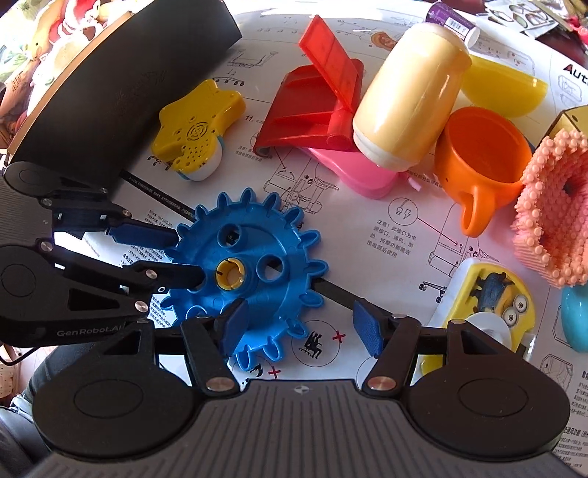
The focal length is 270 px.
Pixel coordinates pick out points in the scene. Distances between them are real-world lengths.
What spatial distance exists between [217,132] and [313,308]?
155 millimetres

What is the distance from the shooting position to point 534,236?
0.109 metres

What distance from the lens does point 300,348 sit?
0.164m

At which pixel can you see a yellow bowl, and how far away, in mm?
[500,88], 143 mm

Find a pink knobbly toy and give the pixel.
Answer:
[555,210]

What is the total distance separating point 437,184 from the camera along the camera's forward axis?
183 mm

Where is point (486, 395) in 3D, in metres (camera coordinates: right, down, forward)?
(0.039, 0.034, 0.041)

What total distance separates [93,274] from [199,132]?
0.150m

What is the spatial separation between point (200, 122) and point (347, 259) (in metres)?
0.168

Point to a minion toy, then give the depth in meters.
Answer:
[493,298], 0.118 meters

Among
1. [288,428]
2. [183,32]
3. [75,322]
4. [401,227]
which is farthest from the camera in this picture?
[183,32]

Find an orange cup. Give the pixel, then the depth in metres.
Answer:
[481, 162], 0.160 metres

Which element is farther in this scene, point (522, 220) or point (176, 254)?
point (176, 254)

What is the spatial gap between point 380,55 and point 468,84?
119 mm

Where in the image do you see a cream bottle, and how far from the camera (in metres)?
(408,99), 0.125 metres

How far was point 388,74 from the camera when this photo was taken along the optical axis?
0.426 ft

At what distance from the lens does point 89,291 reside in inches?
3.61

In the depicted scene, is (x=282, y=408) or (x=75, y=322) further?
(x=75, y=322)

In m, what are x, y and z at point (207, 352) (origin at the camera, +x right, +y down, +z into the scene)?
(-0.027, 0.033, 0.071)

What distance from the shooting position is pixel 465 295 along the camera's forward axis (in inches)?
4.81

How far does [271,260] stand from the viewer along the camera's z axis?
18.1cm

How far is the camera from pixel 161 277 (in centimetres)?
14.3
